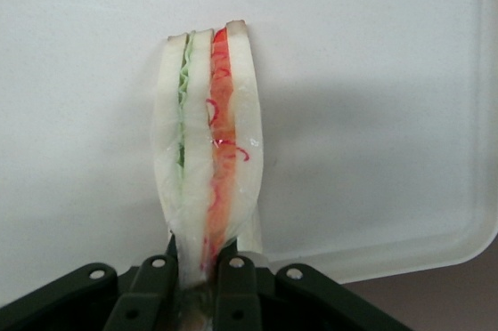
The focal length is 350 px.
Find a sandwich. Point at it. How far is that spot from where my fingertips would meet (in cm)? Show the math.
Where the fingertips would meet: pixel (208, 236), depth: about 16.3 cm
Sandwich: pixel (208, 147), depth: about 14.4 cm
Ahead = object depth - fingertip depth = 14.4 - 16.3 = -1.9 cm
Right of the fingertips: about 0.2 cm
Down from the fingertips: about -4.3 cm
Distance = sqrt(ahead^2 + right^2 + down^2) = sqrt((-1.9)^2 + 0.2^2 + (-4.3)^2) = 4.7 cm
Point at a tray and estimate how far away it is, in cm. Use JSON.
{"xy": [374, 42], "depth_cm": 21.2}
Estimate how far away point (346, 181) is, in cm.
23.3
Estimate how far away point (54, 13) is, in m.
0.199
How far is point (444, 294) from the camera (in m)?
0.260
